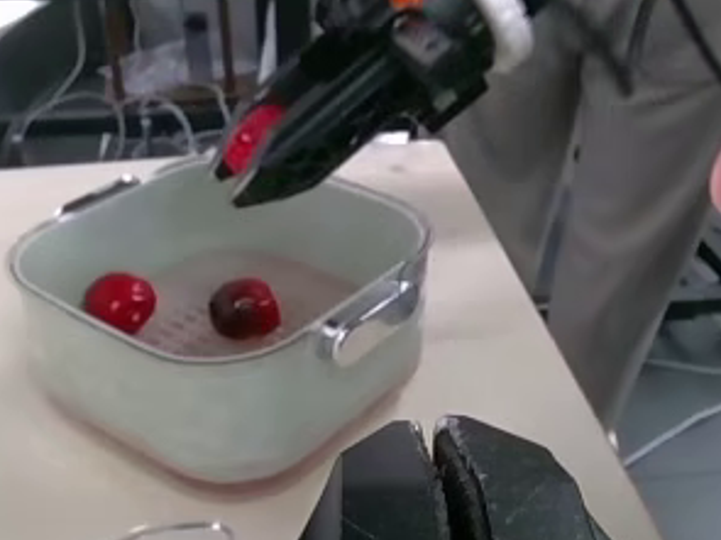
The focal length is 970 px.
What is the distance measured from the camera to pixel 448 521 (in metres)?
0.073

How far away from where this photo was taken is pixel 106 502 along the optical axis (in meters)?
0.373

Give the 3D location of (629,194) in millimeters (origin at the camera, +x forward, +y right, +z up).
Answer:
(1032, 283, 78)

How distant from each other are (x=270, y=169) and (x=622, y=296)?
0.830m

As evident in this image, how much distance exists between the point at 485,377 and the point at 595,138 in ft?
2.102

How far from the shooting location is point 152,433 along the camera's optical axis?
0.368 m

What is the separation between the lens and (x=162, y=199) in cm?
47.4

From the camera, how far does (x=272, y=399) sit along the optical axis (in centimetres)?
35.8

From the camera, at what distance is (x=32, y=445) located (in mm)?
404

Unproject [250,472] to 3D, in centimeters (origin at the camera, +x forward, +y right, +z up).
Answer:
(37.3, -4.3, -8.0)

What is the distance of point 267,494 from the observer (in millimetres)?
375

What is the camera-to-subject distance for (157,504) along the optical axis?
371mm

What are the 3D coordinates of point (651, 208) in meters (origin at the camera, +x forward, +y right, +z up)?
(1.036, 0.308, 0.063)

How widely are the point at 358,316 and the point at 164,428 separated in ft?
0.281

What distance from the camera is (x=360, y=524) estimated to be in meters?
0.070
